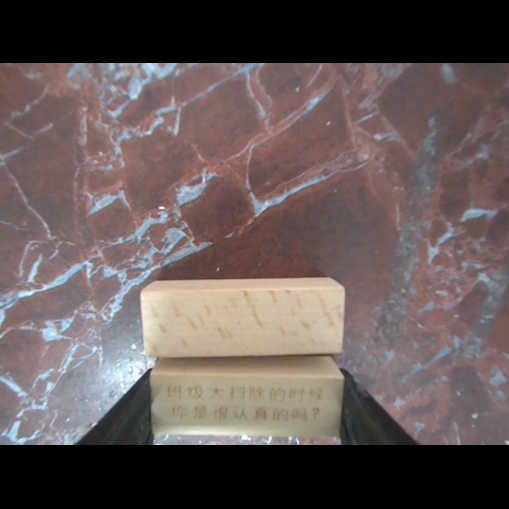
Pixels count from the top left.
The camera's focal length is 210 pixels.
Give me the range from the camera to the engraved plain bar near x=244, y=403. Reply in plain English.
The distance between the lens and the engraved plain bar near x=244, y=403 is 7.7 cm.
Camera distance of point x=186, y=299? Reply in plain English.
The distance between the camera and point x=186, y=299 comes out to 7.7 cm.
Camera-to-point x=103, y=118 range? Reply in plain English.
Along the camera's viewing axis, point x=103, y=118 is 8.1 cm out.
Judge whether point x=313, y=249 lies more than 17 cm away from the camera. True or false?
false
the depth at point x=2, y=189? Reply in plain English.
Relative to the camera, point x=2, y=189 sits at a depth of 8.2 cm.
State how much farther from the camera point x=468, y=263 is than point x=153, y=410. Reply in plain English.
From the viewpoint, point x=468, y=263 is farther than point x=153, y=410 by approximately 2.2 cm.
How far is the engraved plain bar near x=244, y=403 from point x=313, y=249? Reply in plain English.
The actual distance between the engraved plain bar near x=244, y=403 and point x=313, y=249 is close to 6.1 cm.
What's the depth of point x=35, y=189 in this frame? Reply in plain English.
The camera depth at point x=35, y=189 is 8.2 cm.
